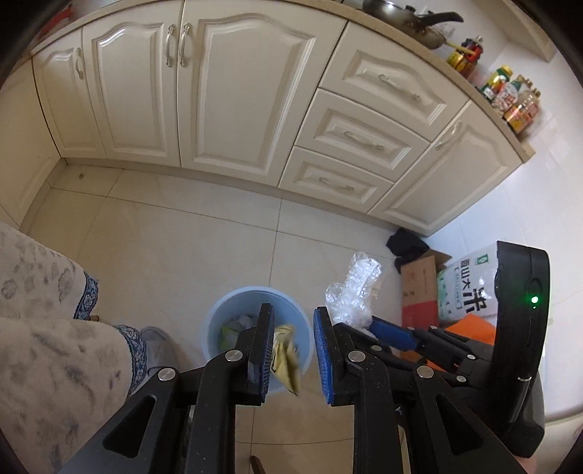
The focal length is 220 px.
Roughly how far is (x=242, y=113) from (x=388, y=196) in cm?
59.3

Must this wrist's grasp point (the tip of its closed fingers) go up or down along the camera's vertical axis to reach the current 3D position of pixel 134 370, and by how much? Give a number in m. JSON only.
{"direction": "down", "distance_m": 0.080}

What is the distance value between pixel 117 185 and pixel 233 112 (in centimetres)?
58.3

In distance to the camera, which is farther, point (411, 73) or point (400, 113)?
point (400, 113)

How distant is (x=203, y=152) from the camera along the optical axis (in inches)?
27.63

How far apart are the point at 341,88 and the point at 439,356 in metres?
0.59

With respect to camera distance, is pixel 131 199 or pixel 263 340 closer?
pixel 263 340

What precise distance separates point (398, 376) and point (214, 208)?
0.84m

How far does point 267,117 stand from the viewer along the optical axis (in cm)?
56.9

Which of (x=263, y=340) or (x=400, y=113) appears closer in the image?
(x=263, y=340)

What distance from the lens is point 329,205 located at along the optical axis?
3.050 feet

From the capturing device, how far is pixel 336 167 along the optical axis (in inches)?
28.43

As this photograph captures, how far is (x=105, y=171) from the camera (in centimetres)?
71.9

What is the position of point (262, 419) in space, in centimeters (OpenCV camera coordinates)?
(-9.6, 49.4, 58.5)

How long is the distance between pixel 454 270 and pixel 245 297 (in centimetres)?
78.7

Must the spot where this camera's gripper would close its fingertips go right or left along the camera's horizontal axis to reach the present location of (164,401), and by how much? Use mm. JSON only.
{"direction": "left", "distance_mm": 38}

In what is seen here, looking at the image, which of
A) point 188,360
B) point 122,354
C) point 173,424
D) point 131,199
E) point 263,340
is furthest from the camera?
point 131,199

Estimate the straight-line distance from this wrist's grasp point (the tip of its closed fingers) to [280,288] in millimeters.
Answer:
646

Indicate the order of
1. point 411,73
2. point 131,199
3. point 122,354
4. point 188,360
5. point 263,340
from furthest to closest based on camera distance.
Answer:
point 131,199 > point 188,360 > point 411,73 > point 122,354 > point 263,340

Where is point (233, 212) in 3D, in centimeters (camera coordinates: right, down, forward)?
(-21.9, -16.4, 82.4)

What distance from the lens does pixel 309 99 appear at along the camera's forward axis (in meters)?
0.50

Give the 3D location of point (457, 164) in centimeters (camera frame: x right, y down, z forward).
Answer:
(54.9, -31.3, 60.0)

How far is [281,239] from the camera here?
33.12 inches

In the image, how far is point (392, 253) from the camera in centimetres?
98.0

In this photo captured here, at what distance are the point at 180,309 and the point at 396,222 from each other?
91.4 cm

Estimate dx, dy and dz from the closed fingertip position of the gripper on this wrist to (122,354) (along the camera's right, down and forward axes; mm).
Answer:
(-164, 58, 34)

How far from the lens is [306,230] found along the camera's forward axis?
2.914ft
